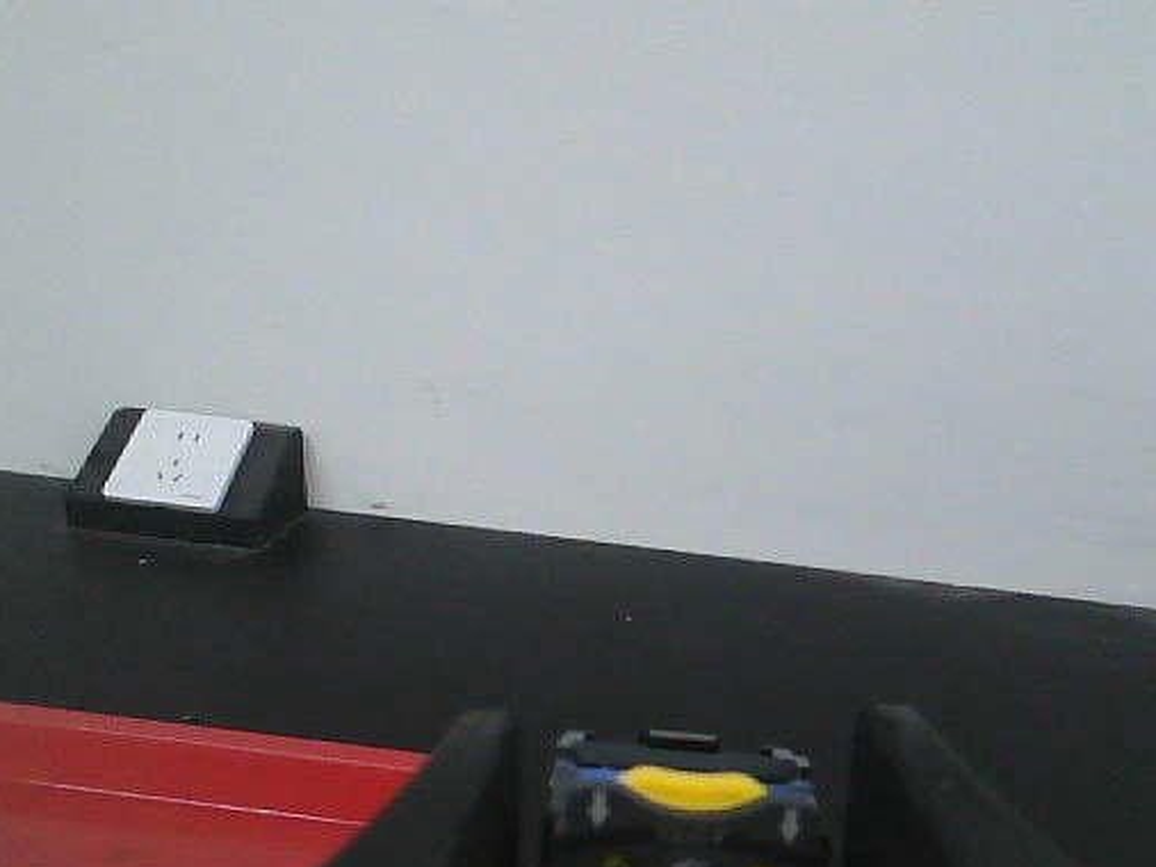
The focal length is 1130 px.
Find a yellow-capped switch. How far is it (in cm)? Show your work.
Position in the image: (673, 788)
Edges: (620, 784), (764, 795)
Span in the image = sqrt((764 - 620)^2 + (795 - 784)^2) = 144 px
Physical span ≈ 1.4 cm
Distance = focal length * physical span / span in the image = 1130 * 1.4 / 144 = 11.0 cm
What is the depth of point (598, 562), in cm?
87.0
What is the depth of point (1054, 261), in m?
0.793
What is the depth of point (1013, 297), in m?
0.806
